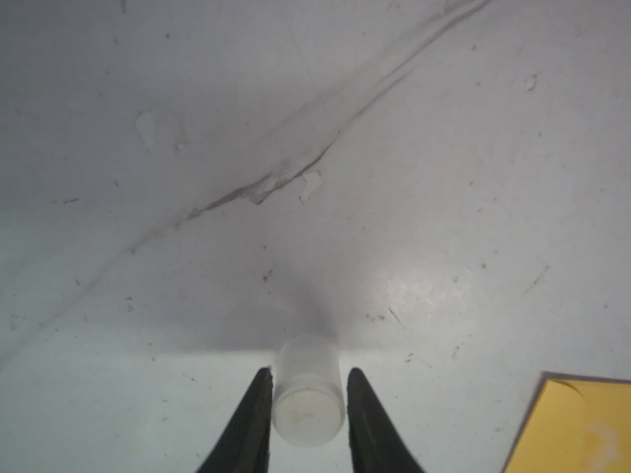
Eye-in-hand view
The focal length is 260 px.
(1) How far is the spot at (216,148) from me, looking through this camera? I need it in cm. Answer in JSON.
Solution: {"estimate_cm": 8.7}
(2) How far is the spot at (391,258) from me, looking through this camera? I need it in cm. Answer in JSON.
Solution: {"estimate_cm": 10.0}
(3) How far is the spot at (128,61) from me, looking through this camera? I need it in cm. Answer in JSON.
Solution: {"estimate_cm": 7.9}
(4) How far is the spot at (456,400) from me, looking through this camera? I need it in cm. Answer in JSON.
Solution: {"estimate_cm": 12.0}
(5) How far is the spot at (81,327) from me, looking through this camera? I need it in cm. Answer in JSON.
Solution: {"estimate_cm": 10.5}
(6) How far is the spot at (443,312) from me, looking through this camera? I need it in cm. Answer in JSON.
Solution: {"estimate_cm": 10.8}
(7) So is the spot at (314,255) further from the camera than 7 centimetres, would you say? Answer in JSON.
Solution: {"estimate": true}
